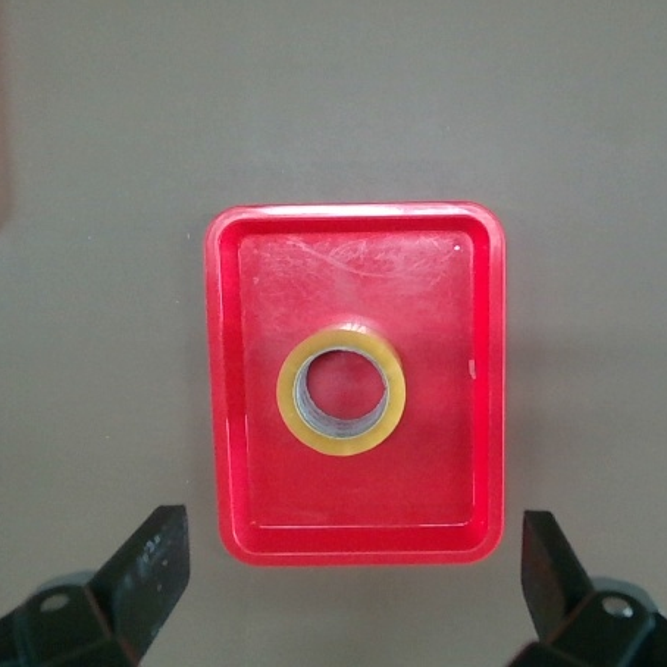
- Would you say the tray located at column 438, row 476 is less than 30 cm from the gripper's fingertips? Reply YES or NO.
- NO
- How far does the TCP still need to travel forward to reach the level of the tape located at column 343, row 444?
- 325 mm
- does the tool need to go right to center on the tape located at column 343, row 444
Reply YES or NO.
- NO
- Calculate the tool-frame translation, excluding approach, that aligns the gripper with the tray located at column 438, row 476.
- right by 54 mm / down by 139 mm
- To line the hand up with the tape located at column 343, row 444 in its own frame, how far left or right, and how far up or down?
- left by 34 mm / down by 90 mm
